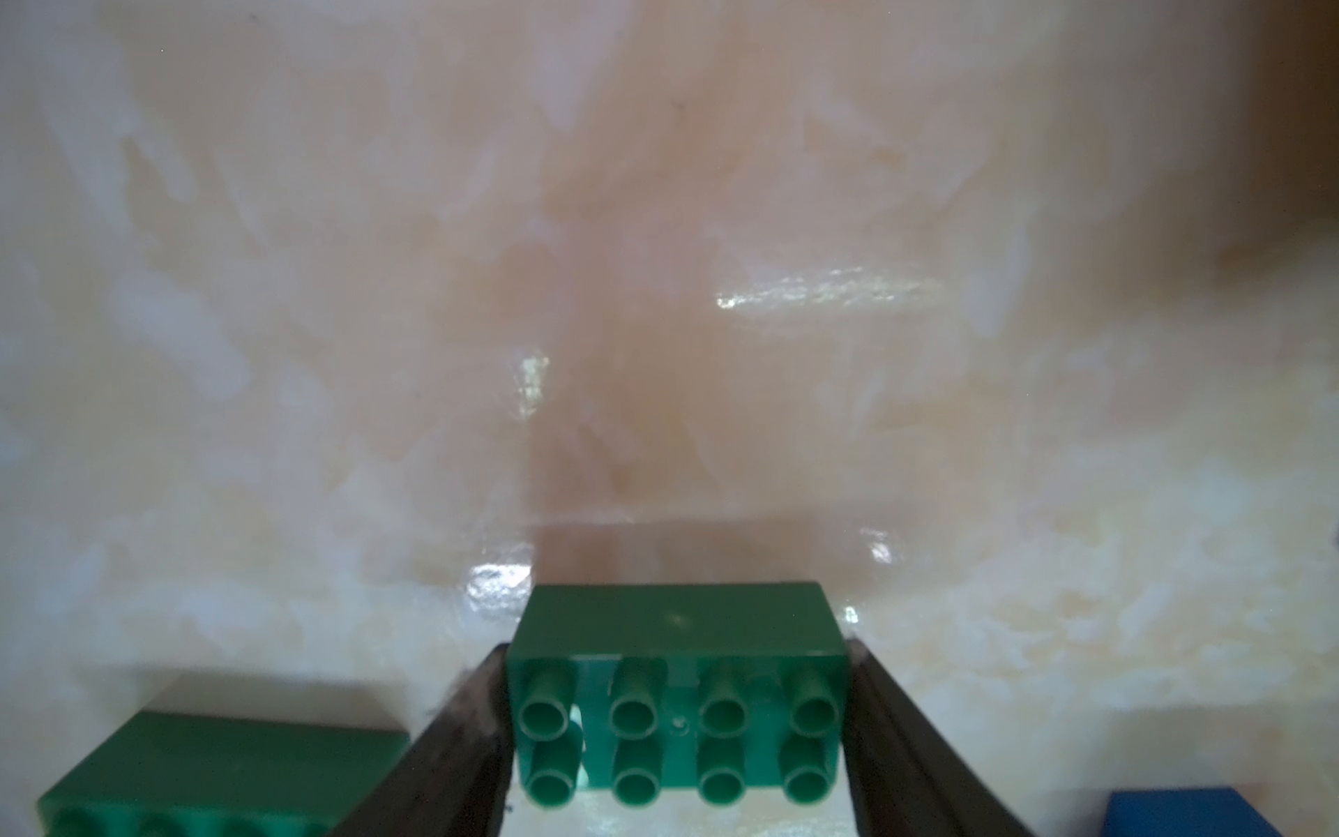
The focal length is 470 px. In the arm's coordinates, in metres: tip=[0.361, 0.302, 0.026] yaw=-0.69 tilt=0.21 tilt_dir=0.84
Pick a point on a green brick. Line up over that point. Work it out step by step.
Green brick: at (678, 637)
Spot straight below the gripper: (672, 675)
Offset right in the picture ≈ 0.001 m
Offset up in the picture ≈ 0.011 m
Picture right, in the arm's axes = (cos(yaw), sin(yaw)) = (cos(-0.69), sin(-0.69)) = (0.771, -0.637)
Picture up, in the arm's axes = (-sin(yaw), cos(yaw)) = (0.637, 0.771)
Move = offset right * picture right + offset up * picture up = 0.001 * (0.771, -0.637) + 0.011 * (0.637, 0.771) = (0.008, 0.008) m
New position = tip + move = (0.361, 0.302) + (0.008, 0.008) = (0.369, 0.310) m
Length of the move = sqrt(0.008^2 + 0.008^2) = 0.011 m
Lined up to begin with (within 0.02 m)? 0.011 < 0.02, so yes
